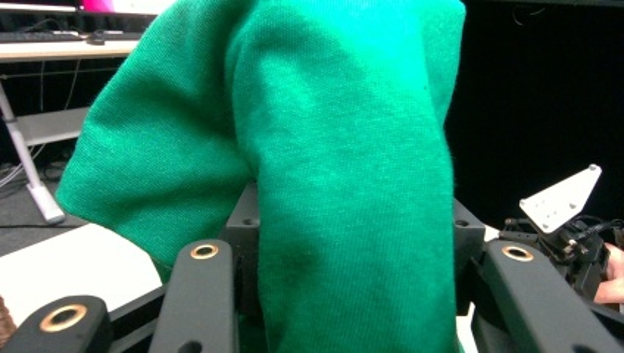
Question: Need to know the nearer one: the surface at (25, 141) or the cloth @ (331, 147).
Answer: The cloth @ (331, 147) is closer to the camera.

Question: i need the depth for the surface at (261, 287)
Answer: That's 7.3 cm.

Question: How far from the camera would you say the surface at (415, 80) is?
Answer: Approximately 6.7 cm.

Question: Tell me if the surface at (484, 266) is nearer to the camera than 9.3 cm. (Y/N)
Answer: Y

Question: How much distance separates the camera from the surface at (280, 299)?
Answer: The surface at (280, 299) sits about 7.0 cm away.

